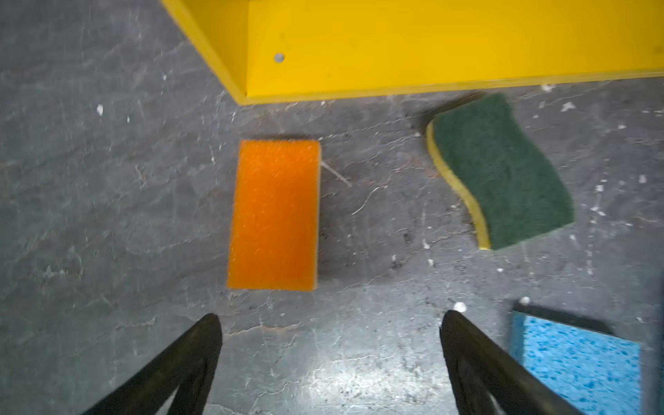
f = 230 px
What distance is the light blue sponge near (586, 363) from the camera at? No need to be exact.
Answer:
6 in.
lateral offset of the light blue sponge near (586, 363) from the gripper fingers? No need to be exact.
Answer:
Right 7 in.
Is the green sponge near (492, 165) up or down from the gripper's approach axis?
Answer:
Up.
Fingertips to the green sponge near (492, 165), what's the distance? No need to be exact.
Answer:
7 in.
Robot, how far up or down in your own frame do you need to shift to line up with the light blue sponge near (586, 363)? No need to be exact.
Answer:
Down 3 in.
